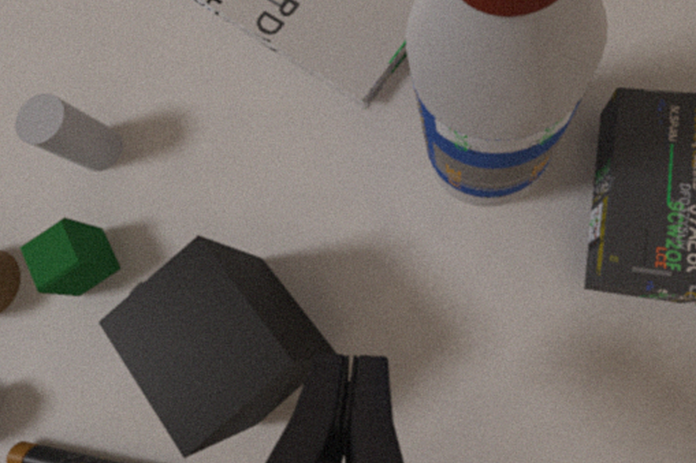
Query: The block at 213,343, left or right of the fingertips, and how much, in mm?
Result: 50 left
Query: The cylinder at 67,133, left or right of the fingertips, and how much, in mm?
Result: 141 left
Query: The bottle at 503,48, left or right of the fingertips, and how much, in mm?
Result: 38 right
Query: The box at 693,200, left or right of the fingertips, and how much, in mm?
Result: 123 right
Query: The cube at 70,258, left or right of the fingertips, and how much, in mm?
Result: 135 left
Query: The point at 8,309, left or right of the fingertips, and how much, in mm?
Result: 187 left
